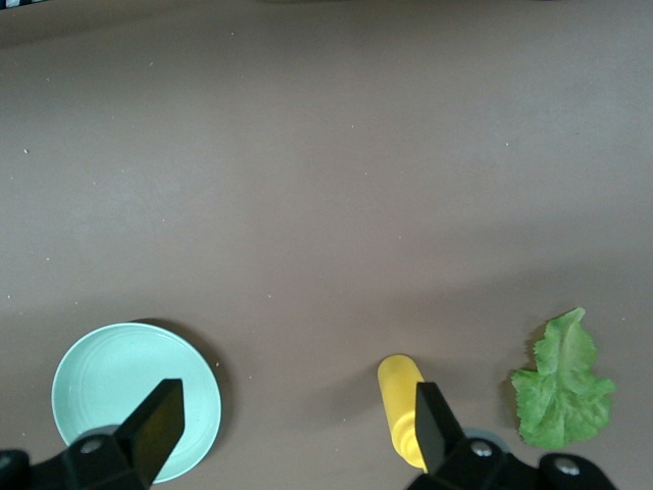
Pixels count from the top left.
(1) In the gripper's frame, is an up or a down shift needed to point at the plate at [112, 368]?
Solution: down
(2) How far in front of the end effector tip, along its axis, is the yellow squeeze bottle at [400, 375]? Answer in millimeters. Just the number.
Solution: 238
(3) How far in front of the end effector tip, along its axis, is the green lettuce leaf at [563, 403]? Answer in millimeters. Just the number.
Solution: 277
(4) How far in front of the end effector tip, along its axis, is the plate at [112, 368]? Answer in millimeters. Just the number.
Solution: 295
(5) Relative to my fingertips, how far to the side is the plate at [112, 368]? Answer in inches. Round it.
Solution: 10 to the left
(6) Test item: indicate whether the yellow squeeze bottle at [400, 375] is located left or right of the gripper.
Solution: right
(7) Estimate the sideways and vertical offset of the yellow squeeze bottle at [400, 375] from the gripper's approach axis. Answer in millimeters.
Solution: 88 to the right, 103 down
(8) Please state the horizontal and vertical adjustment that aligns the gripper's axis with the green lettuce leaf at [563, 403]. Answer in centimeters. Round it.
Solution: 29 to the right, 16 down
